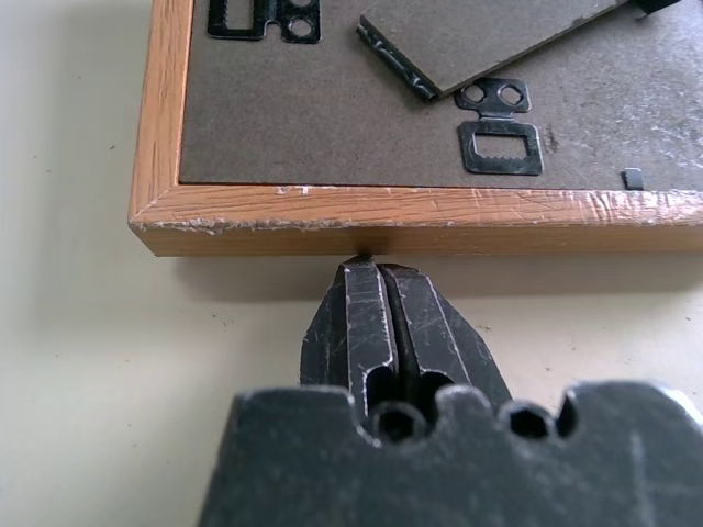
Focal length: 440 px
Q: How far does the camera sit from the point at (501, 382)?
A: I'd estimate 62 mm.
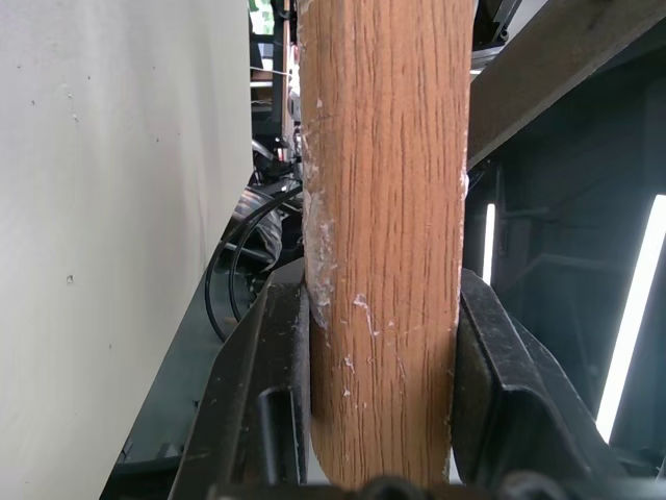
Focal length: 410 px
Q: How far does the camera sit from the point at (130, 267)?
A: I'd estimate 247 mm.
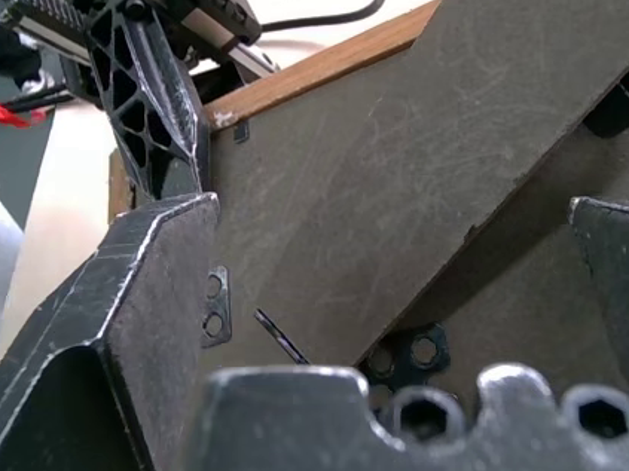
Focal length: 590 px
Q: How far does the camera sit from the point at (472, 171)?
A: I'd estimate 131 mm.
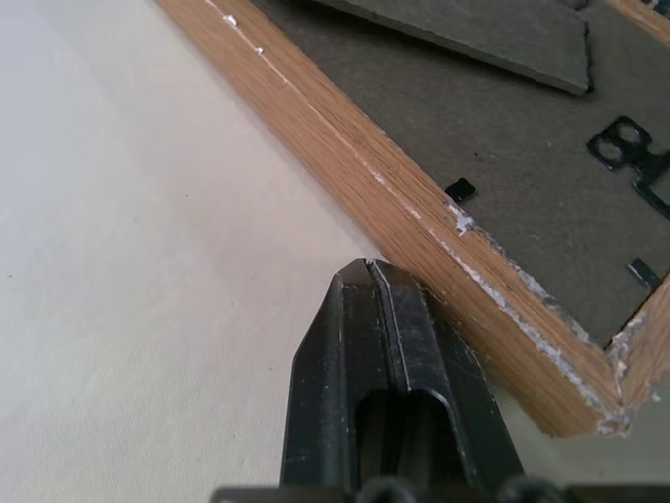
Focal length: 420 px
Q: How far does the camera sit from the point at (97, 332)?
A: I'd estimate 99 mm.
